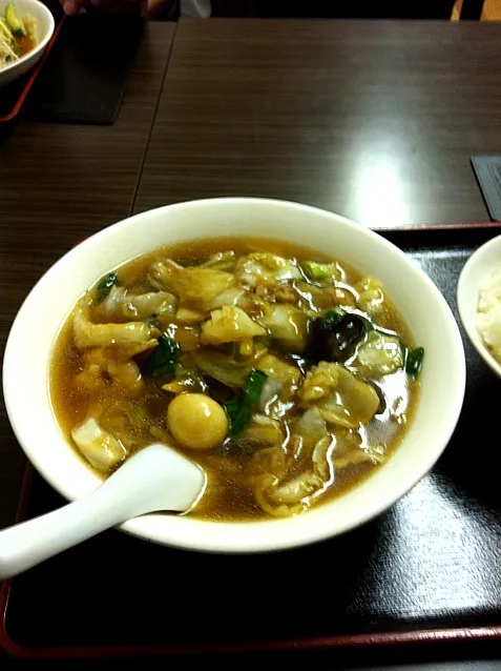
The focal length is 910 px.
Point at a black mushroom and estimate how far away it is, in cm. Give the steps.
Location: (336, 337)
Edges: (310, 353), (362, 319)
Size in pixels = sqrt((362 - 310)^2 + (353 - 319)^2) = 62 px
Physical size ≈ 3.0 cm
Distance from the camera = focal length * physical size / size in pixels = 910 * 3.0 / 62 = 44.0 cm
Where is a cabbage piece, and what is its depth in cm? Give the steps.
Location: (295, 468)
Edges: (268, 513), (322, 419)
Size in pixels = sqrt((322 - 268)^2 + (513 - 419)^2) = 108 px
Physical size ≈ 4.9 cm
Distance from the camera = focal length * physical size / size in pixels = 910 * 4.9 / 108 = 41.3 cm
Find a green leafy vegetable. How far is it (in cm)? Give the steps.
Location: (245, 403)
Edges: (230, 436), (261, 370)
Size in pixels = sqrt((261 - 230)^2 + (436 - 370)^2) = 73 px
Physical size ≈ 3.3 cm
Distance from the camera = focal length * physical size / size in pixels = 910 * 3.3 / 73 = 41.1 cm
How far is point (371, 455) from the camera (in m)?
0.41
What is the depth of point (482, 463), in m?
0.44
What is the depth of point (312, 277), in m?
0.47
